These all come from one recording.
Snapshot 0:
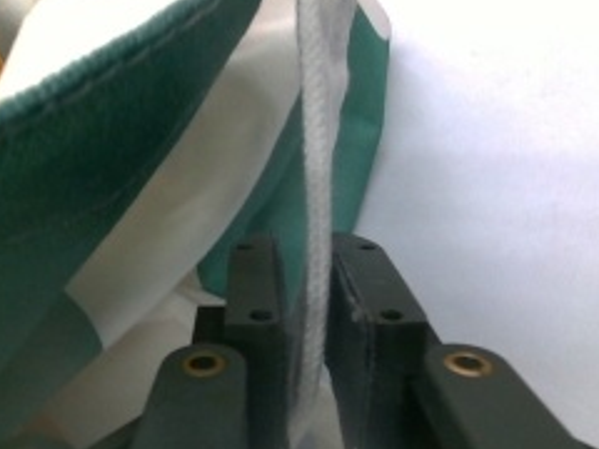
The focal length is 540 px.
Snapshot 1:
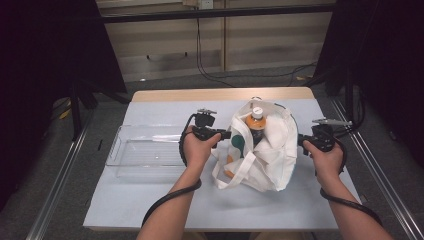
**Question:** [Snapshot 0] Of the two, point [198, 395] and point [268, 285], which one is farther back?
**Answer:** Point [268, 285] is farther.

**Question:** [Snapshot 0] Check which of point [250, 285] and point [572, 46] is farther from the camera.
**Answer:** I'd go with point [572, 46].

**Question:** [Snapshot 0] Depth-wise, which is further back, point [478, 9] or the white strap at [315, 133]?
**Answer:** Point [478, 9] is more distant.

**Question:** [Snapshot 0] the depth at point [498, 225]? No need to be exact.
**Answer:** 18 centimetres from the camera.

